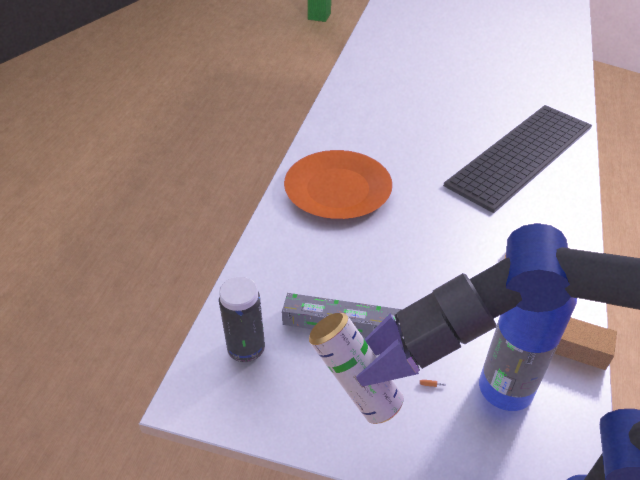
(1) From this vantage point, how far off is point (308, 306)?
Solution: 1.063 metres.
(2) Checking: how far is the bottle at (522, 354) from my camera right now?
Solution: 0.863 metres.
(3) how far away is the box at (588, 343) from the camera in this shot
Solution: 1.004 metres.
(4) Estimate how far from the lens the can at (352, 362) is.
Solution: 0.692 metres.
